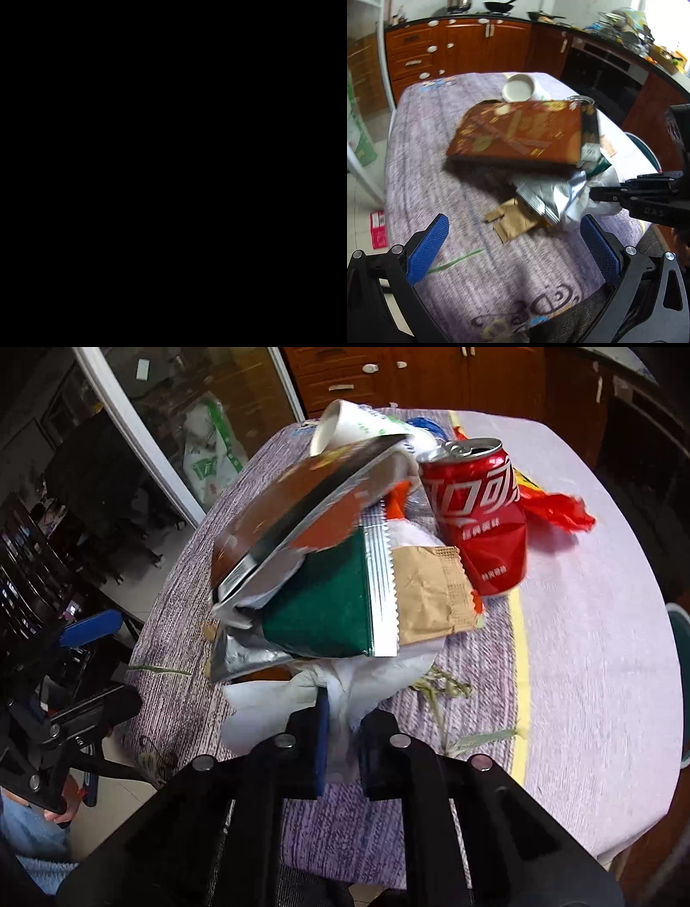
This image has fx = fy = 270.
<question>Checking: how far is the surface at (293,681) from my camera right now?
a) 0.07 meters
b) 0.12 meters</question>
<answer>b) 0.12 meters</answer>
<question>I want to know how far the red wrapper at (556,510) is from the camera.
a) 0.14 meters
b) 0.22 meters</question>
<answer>a) 0.14 meters</answer>
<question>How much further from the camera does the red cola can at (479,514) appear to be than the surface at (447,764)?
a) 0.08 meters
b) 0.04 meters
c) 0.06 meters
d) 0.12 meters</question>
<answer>b) 0.04 meters</answer>
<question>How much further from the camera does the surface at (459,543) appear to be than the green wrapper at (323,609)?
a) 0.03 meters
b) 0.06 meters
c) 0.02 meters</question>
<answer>a) 0.03 meters</answer>
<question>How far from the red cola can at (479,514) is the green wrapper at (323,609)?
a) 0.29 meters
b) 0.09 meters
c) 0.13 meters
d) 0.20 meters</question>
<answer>b) 0.09 meters</answer>
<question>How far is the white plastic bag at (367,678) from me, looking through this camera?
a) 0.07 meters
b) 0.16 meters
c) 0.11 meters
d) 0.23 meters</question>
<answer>c) 0.11 meters</answer>
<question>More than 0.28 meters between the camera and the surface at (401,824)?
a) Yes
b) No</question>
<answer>b) No</answer>
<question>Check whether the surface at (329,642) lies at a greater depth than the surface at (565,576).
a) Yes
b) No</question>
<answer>b) No</answer>
